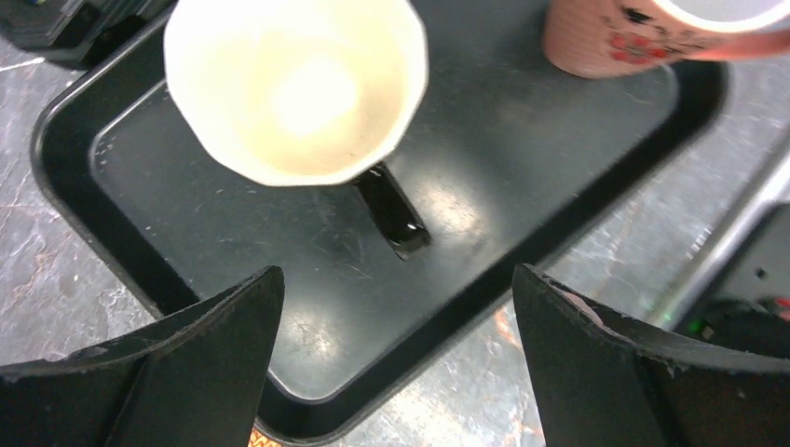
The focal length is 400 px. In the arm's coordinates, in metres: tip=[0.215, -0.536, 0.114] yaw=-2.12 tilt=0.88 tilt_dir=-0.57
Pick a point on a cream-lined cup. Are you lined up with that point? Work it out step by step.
Cream-lined cup: pixel (256, 86)
Going straight down, the gripper lands at: (392, 254)
Error right in the image ~ -0.048 m
Error up in the image ~ 0.068 m
Image right, in the arm's axes = (cos(yaw), sin(yaw)) = (cos(-2.12), sin(-2.12)) = (-0.522, -0.853)
Image up, in the arm's axes = (-sin(yaw), cos(yaw)) = (0.853, -0.522)
Move = error right * image right + error up * image up = -0.048 * (-0.522, -0.853) + 0.068 * (0.853, -0.522) = (0.083, 0.005) m
New position = tip + move = (0.215, -0.536) + (0.083, 0.005) = (0.298, -0.531) m
Length of the move = sqrt(0.083**2 + 0.005**2) = 0.083 m
Lined up (within 0.02 m)? 0.083 >= 0.02, so no
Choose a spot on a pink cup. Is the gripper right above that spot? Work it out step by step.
Pink cup: pixel (610, 37)
Going straight down, the gripper lands at: (392, 254)
Error right in the image ~ 0.095 m
Error up in the image ~ 0.100 m
Image right, in the arm's axes = (cos(yaw), sin(yaw)) = (cos(-2.12), sin(-2.12)) = (-0.522, -0.853)
Image up, in the arm's axes = (-sin(yaw), cos(yaw)) = (0.853, -0.522)
Move = error right * image right + error up * image up = 0.095 * (-0.522, -0.853) + 0.100 * (0.853, -0.522) = (0.036, -0.133) m
New position = tip + move = (0.215, -0.536) + (0.036, -0.133) = (0.251, -0.669) m
Length of the move = sqrt(0.036**2 + (-0.133)**2) = 0.138 m
Lined up (within 0.02 m)? 0.138 >= 0.02, so no
